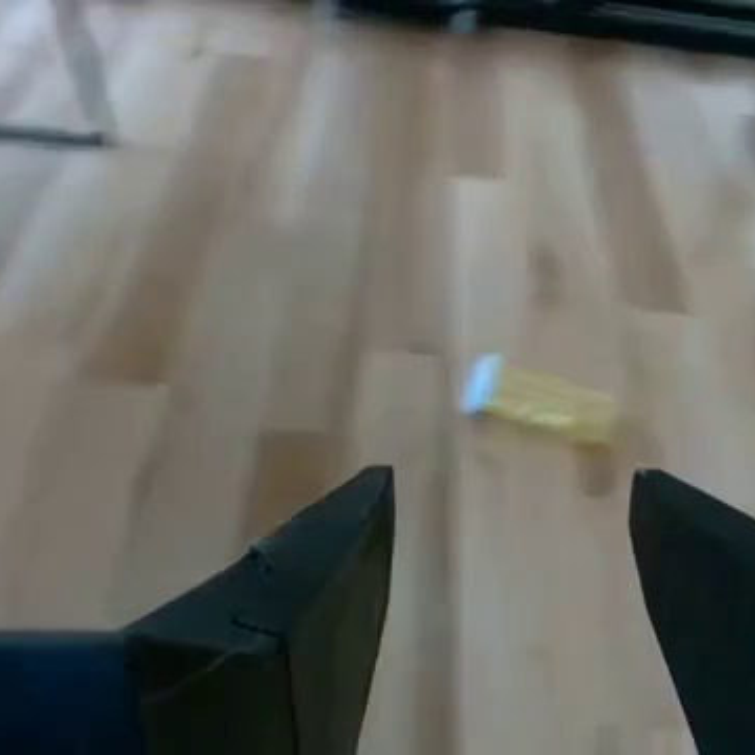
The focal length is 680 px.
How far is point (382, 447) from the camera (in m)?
0.299
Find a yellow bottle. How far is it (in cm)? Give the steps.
Position in the image: (537, 399)
Opposite edges: (466, 379), (615, 422)
Apparent span = √((615 − 466)² + (422 − 379)²) = 155 px
Actual span ≈ 7.4 cm
Distance = focal length × actual span ÷ apparent span = 680 × 7.4 ÷ 155 = 32.5 cm
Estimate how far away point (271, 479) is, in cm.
28.3
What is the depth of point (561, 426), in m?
0.319
